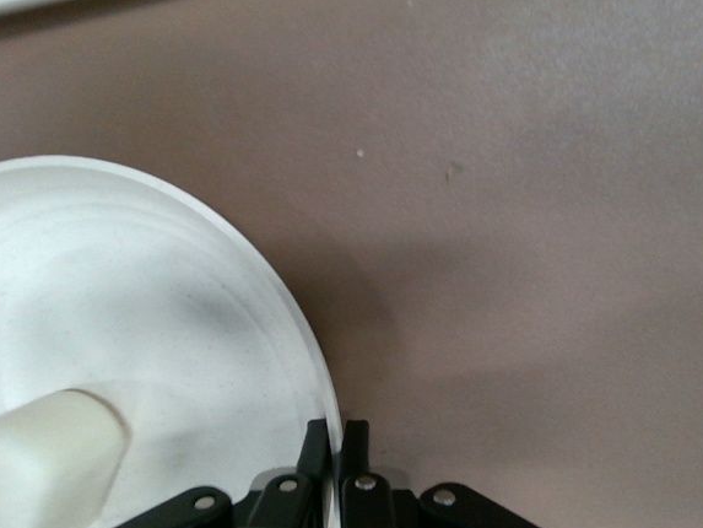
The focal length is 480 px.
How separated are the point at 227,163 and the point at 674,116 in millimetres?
140

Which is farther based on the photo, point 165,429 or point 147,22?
point 165,429

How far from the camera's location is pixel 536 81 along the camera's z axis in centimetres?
14.1

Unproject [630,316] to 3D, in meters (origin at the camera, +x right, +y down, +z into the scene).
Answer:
(0.090, 0.017, 0.148)

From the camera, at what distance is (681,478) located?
0.154 m

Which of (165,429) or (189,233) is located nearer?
(189,233)

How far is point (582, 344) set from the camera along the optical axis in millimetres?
152

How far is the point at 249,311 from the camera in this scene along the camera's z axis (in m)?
0.165

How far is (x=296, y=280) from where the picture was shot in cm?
16.6

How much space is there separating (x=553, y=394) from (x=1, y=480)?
17.7 centimetres

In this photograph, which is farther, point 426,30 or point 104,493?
point 104,493

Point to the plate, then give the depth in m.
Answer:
(134, 296), 0.174 m

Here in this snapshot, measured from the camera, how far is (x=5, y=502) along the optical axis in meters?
0.144

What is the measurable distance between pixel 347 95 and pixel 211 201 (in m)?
0.059

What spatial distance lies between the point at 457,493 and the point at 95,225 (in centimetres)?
14.5

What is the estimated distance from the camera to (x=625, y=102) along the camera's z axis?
13.8cm

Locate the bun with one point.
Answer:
(41, 473)

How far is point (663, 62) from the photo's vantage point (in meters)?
0.134

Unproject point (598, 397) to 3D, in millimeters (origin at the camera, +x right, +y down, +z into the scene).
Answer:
(83, 45, 154)
